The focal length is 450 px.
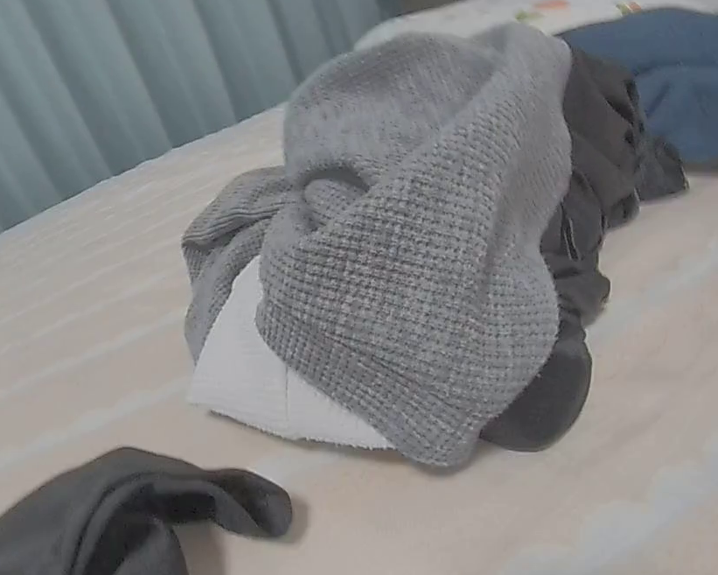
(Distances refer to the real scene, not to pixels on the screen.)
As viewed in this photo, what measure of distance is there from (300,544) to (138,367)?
15.3 cm

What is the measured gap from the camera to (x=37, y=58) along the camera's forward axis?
3.210 feet

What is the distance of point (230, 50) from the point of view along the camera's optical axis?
1205 mm

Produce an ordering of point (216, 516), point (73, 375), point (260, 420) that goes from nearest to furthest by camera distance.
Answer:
point (216, 516) < point (260, 420) < point (73, 375)

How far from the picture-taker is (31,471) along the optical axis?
0.169 meters

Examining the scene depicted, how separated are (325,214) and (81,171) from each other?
4.198ft

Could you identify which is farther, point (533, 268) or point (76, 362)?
point (76, 362)

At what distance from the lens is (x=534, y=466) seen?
0.477ft

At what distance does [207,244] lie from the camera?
0.272 meters

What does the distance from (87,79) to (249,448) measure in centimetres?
128.4

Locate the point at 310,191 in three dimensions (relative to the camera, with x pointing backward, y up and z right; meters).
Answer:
(-0.168, 0.035, -0.017)

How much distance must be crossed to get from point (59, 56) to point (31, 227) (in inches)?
23.16

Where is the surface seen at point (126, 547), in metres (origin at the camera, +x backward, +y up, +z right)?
(-0.106, -0.075, -0.065)

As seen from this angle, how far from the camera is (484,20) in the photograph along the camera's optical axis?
0.631 meters

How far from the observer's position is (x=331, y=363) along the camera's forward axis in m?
0.136

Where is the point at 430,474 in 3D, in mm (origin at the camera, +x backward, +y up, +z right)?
(-148, -61, 26)

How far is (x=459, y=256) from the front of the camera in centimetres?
12.7

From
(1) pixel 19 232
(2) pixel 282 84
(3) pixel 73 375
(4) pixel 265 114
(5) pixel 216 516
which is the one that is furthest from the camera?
(2) pixel 282 84

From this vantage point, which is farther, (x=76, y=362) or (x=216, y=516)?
(x=76, y=362)

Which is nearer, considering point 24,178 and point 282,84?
point 24,178

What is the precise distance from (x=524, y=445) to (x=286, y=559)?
3.43 inches

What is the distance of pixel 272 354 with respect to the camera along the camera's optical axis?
15.9 cm

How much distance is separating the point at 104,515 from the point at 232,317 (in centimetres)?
9.9
